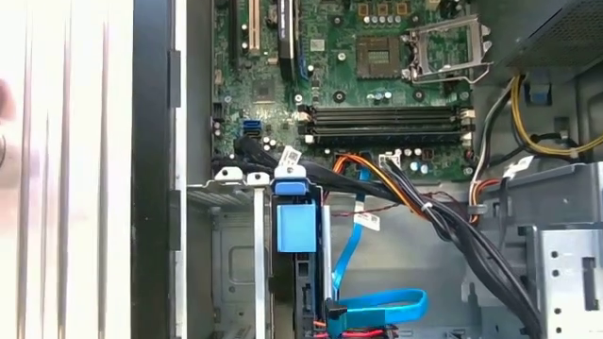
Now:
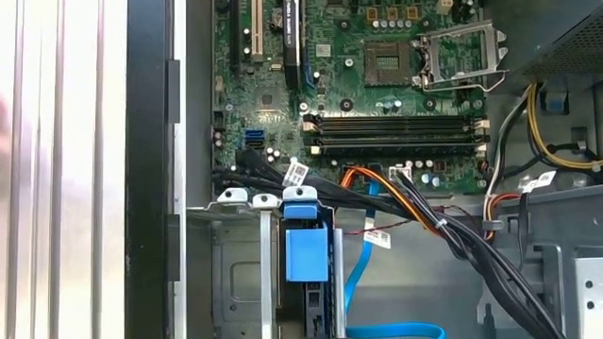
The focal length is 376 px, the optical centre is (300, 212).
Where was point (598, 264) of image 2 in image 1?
[563, 236]
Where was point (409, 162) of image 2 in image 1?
[398, 151]
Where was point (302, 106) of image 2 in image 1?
[297, 97]
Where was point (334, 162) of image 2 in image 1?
[327, 151]
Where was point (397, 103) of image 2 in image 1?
[387, 94]
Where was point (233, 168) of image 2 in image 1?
[232, 156]
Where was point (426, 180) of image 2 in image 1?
[414, 168]
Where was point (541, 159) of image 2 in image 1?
[524, 148]
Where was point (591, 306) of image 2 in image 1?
[556, 274]
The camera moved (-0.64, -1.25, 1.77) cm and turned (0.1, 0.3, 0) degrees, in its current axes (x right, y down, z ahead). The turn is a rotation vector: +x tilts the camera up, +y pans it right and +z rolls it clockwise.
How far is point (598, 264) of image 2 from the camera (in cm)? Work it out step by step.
In image 1: (563, 236)
Lens distortion: small
Corrected for the turn = (563, 236) rotated by (-0.1, -0.3, 0) degrees = (560, 237)
Disparity in x = 560 − 598 = -38 px
Pixels from centre = 560 − 300 = 260 px
Depth = (focal length × move right − pixels from centre × move ahead) ÷ disparity = (376 × (-0.64) − 260 × 1.77) ÷ (-38) = (-240.64 − 460.2) ÷ (-38) = -700.84 ÷ (-38) = 18.4 cm
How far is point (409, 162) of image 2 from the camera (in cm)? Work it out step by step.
In image 1: (398, 151)
Lens distortion: small
Corrected for the turn = (398, 151) rotated by (-0.1, -0.3, 0) degrees = (396, 152)
Disparity in x = 396 − 409 = -13 px
Pixels from centre = 396 − 300 = 96 px
Depth = (focal length × move right − pixels from centre × move ahead) ÷ disparity = (376 × (-0.64) − 96 × 1.77) ÷ (-13) = (-240.64 − 169.92) ÷ (-13) = -410.56 ÷ (-13) = 31.6 cm
